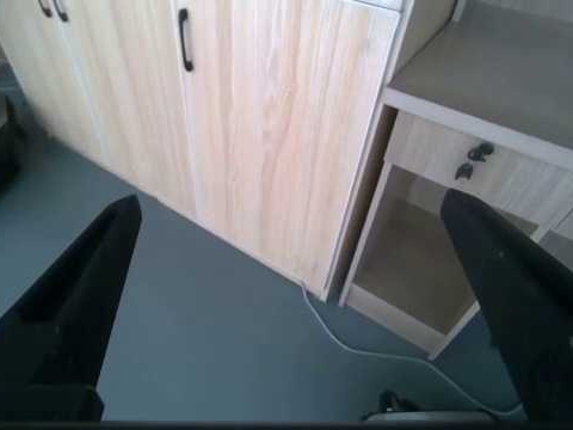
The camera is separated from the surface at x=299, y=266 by 106.6 centimetres.
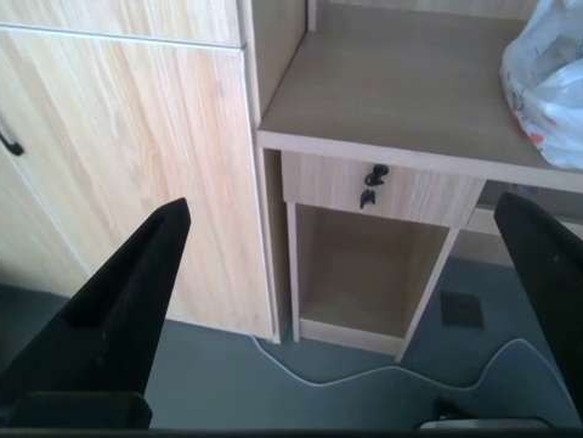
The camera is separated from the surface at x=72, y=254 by 89.2 centimetres.
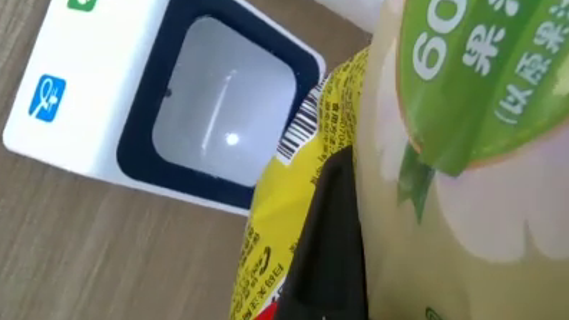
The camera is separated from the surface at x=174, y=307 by 29.3 centimetres.
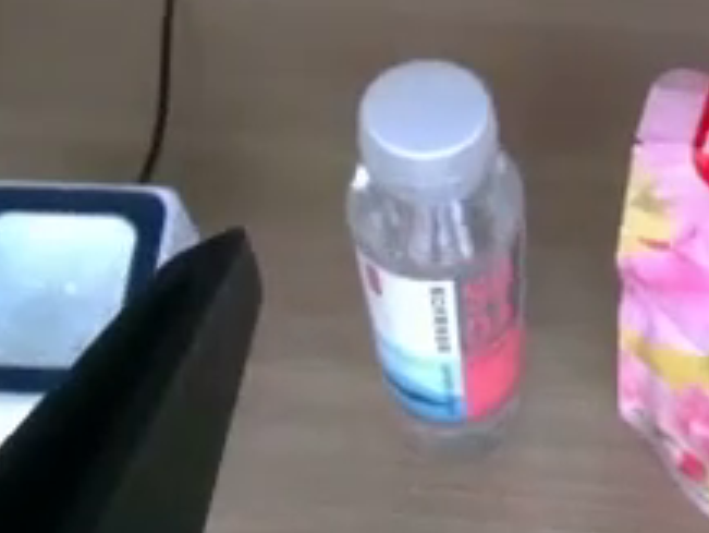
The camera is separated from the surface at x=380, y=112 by 29.4 centimetres.
